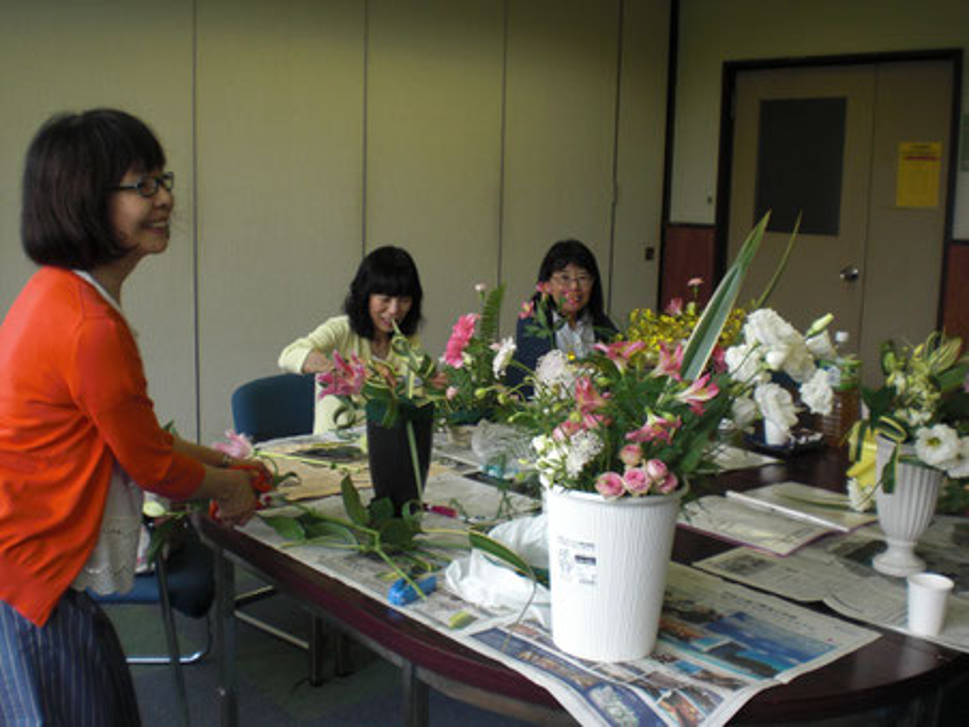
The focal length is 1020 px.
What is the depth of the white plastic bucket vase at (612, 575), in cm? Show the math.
Edges: (612, 498), (612, 663)
True size ≈ 22.9 cm
Apparent size = 663 - 498 = 165 px
Distance from the camera = focal length · true size / apparent size = 1020 · 22.9 / 165 = 141.6 cm
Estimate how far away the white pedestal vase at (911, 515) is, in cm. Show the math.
Edges: (892, 441), (887, 575)
True size ≈ 24.5 cm
Apparent size = √((892 - 887)² + (575 - 441)²) = 134 px
Distance from the camera = focal length · true size / apparent size = 1020 · 24.5 / 134 = 186.5 cm
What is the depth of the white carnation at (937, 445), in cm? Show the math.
Edges: (914, 445), (959, 445)
True size ≈ 7.6 cm
Apparent size = 959 - 914 = 45 px
Distance from the camera = focal length · true size / apparent size = 1020 · 7.6 / 45 = 172.3 cm
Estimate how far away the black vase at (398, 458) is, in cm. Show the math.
Edges: (403, 404), (398, 513)
True size ≈ 21.9 cm
Apparent size = √((403 - 398)² + (513 - 404)²) = 109 px
Distance from the camera = focal length · true size / apparent size = 1020 · 21.9 / 109 = 204.9 cm
